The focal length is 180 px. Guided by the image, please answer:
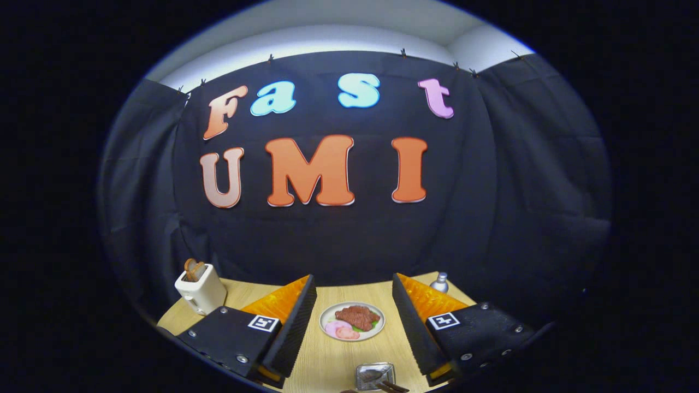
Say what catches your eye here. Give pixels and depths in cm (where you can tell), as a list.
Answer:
- small silver shaker (439, 283): 43.0 cm
- white plate (329, 315): 48.3 cm
- small square metal holder (375, 375)
- white toaster (200, 290)
- wooden table (338, 355)

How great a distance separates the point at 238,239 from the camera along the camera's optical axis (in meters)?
0.75

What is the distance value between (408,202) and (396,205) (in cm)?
5.7

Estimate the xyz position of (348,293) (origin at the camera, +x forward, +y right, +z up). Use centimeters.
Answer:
(64.5, -2.0, -42.5)

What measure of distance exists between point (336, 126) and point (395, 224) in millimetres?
540

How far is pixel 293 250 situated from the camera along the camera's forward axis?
766 millimetres

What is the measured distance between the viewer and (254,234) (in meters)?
0.75

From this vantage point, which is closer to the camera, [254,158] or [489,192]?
[254,158]

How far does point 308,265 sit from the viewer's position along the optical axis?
0.78m

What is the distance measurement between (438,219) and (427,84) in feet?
2.54

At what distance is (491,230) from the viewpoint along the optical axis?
79.1 centimetres

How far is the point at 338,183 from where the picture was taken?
2.324ft

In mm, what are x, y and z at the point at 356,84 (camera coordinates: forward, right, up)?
(623, 15, 603)

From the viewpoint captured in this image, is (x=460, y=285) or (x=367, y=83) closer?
(x=367, y=83)

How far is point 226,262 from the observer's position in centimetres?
80.7

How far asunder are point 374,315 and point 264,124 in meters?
0.94

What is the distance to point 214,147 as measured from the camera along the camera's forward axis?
2.089ft

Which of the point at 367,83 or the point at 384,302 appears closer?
the point at 384,302
